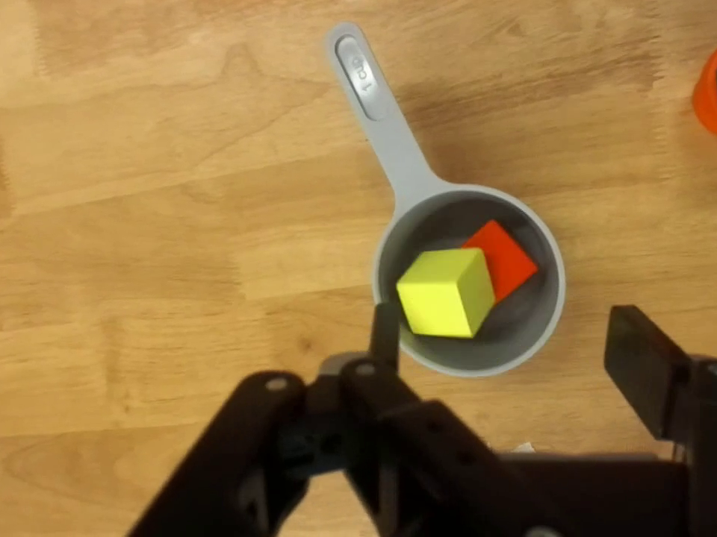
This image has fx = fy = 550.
1. What distance is the gray pot seen at x=520, y=329 from the camera at? Use centimetres. Return JSON.
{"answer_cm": 26.8}
2. Determine the distance from the gray pot seen at x=520, y=329 to the red block seen at x=508, y=262. Use centimetres. Return JSON.
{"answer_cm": 3.6}
3. i need the depth for the yellow block seen at x=438, y=303
Use centimetres. Return JSON.
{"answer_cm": 24.2}
4. How far away from the viewer does the red block seen at x=508, y=262 sit? Use centimetres. Return JSON.
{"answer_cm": 25.8}
5. How far is the surface at x=307, y=305 away from the yellow block seen at x=438, y=303? Use centimetres. Return JSON.
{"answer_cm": 11.2}
